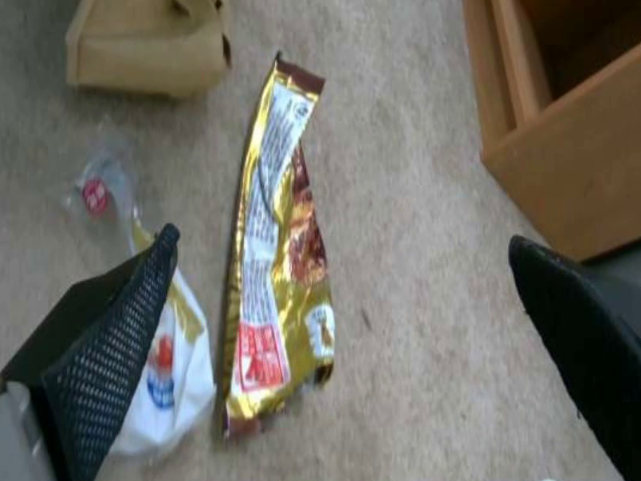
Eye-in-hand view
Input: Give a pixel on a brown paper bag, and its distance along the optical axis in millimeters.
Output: 145,31, 212 mm
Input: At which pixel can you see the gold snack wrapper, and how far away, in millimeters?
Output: 280,246, 272 mm
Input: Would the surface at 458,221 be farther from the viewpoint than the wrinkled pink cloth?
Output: This photo doesn't show any wrinkled pink cloth.
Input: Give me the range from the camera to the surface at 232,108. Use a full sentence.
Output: In camera coordinates, the surface at 232,108 has a depth of 288 mm.
